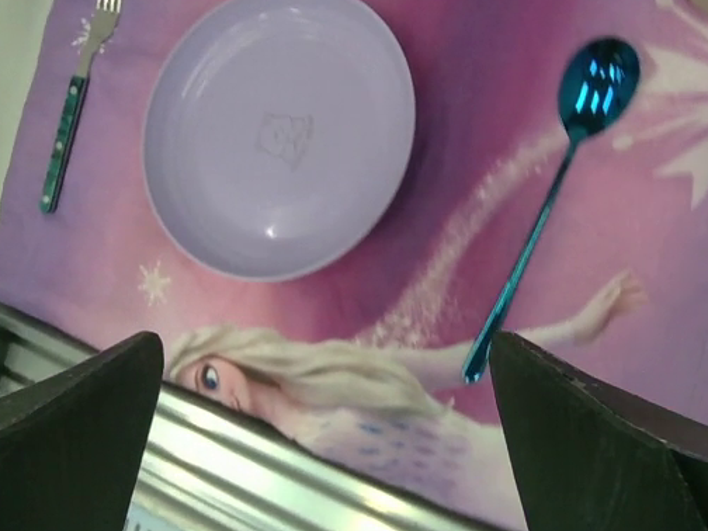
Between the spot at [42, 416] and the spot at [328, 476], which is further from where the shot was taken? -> the spot at [328, 476]
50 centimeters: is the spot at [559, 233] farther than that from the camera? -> no
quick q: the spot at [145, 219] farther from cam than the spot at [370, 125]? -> yes
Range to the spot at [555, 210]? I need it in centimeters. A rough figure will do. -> around 32 centimeters
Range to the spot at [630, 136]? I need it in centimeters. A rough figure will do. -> around 31 centimeters
